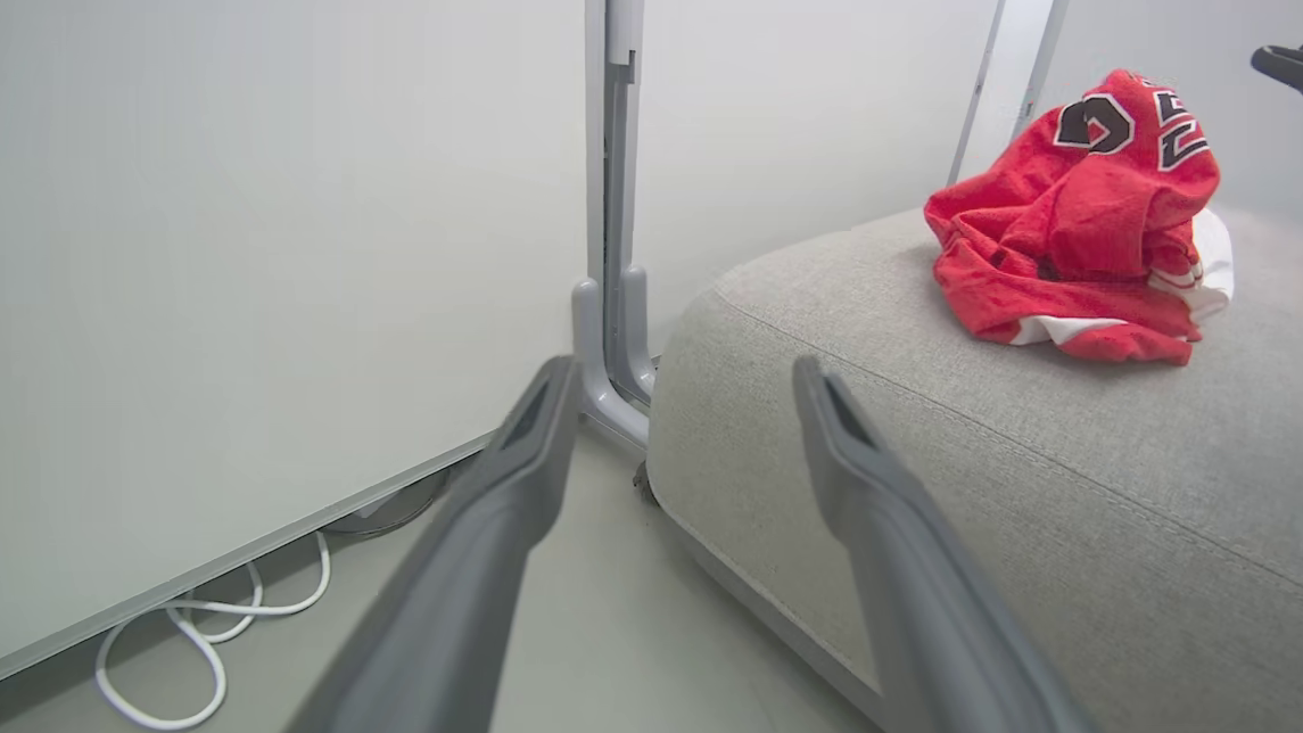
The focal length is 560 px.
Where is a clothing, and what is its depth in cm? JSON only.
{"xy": [1081, 225], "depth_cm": 33.1}
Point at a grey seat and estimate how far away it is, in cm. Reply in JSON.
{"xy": [1115, 464], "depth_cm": 29.0}
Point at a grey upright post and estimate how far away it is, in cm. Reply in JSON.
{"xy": [617, 169], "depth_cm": 68.1}
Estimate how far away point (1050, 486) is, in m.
0.30
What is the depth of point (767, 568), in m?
0.45
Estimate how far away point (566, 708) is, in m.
0.49
